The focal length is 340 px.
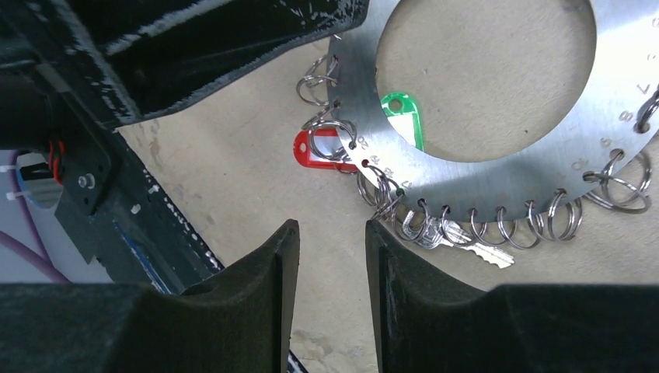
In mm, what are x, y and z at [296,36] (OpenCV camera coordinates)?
(-12, -48, 105)

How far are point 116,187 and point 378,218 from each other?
0.751 feet

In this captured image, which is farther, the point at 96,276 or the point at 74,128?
the point at 96,276

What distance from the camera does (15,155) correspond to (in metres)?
0.342

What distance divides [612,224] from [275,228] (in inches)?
6.75

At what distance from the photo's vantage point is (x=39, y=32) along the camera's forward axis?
0.064 meters

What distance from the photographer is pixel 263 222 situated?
220mm

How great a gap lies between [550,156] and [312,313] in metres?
0.157

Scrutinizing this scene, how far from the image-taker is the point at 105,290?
0.034 metres

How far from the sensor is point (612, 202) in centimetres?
13.5

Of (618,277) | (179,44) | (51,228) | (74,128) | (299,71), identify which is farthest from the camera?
(51,228)

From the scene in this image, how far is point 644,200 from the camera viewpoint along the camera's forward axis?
130 millimetres

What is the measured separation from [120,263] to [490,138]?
30.1cm

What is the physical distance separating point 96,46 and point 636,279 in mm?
196

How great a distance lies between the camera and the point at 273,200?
8.38 inches

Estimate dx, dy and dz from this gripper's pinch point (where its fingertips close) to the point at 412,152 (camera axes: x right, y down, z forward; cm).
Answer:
(3.8, -3.4, 1.2)

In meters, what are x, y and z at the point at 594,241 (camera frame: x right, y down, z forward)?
(0.108, 0.021, 0.140)

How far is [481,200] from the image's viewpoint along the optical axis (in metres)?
0.152

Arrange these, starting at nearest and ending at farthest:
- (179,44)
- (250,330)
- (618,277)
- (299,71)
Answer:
(250,330), (179,44), (618,277), (299,71)

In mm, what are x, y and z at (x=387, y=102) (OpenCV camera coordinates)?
(25, -44, 166)

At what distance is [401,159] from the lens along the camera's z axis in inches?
6.47

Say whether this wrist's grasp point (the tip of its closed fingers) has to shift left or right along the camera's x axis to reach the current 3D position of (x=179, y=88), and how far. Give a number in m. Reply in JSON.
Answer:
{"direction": "left", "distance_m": 0.042}

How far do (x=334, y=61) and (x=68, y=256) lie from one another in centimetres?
32.8

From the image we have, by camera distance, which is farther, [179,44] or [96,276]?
[96,276]

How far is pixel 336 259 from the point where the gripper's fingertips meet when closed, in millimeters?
54

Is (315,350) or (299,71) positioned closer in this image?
(299,71)

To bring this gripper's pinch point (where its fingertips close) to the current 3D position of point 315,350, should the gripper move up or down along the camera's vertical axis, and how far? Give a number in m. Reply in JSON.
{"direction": "down", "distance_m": 0.086}
